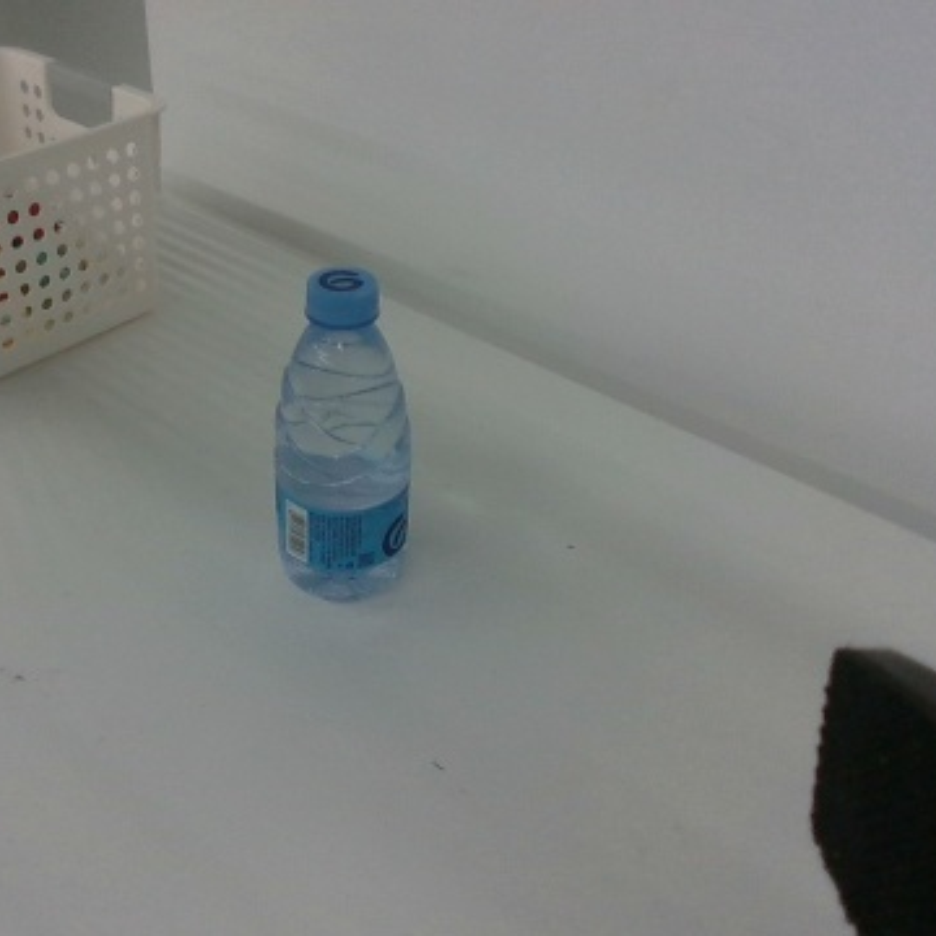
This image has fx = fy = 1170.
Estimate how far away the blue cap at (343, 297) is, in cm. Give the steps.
Physical size: about 3.0 cm
Edges: (308, 297), (378, 297)
Size in the image = 378 - 308 = 70 px
Distance = focal length * physical size / size in the image = 1170 * 3.0 / 70 = 50.1 cm
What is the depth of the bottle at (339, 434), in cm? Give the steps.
Physical size: about 6.1 cm
Edges: (276, 434), (409, 434)
Size in the image = 409 - 276 = 133 px
Distance = focal length * physical size / size in the image = 1170 * 6.1 / 133 = 53.7 cm
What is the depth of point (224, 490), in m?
0.656
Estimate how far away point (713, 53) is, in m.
0.653
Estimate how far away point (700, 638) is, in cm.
56.1
